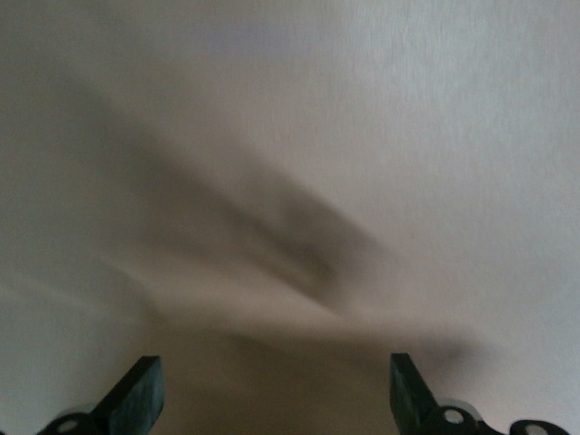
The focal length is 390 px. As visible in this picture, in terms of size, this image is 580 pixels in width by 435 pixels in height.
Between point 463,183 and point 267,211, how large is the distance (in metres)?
0.08

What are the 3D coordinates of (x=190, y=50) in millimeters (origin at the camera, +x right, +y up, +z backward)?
(-32, 54, -126)

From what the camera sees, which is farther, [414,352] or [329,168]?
[414,352]

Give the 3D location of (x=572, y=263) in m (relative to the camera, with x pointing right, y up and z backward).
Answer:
(0.131, -0.021, -0.173)

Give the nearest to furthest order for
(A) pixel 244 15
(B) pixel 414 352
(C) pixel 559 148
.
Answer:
(A) pixel 244 15 → (C) pixel 559 148 → (B) pixel 414 352

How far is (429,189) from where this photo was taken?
0.15 meters

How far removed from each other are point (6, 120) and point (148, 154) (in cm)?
4.8

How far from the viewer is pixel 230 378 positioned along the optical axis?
0.670ft

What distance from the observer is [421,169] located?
14.8 cm

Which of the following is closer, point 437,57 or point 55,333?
point 437,57

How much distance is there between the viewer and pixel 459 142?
0.14 metres

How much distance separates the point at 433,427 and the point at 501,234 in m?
0.10

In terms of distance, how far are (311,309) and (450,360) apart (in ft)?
0.28

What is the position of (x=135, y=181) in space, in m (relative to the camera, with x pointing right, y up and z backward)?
(-0.058, 0.014, -0.148)

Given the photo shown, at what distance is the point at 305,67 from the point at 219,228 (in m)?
0.07

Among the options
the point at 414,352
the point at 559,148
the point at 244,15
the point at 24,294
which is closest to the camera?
the point at 244,15

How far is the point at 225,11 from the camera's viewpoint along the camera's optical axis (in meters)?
0.12

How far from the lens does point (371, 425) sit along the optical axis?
229 mm

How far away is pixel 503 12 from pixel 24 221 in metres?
0.19

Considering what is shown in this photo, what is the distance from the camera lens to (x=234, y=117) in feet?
0.45

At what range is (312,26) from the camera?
0.12 metres

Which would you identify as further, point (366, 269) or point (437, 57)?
point (366, 269)

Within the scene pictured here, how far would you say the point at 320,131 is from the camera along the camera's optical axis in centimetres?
14.0
